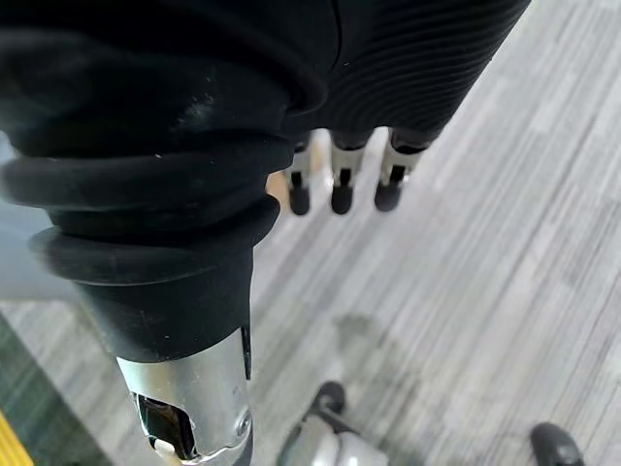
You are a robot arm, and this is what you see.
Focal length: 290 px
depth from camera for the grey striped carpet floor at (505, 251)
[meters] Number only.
0.556
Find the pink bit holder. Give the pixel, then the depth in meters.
No pink bit holder visible
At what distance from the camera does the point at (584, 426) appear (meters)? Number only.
0.473
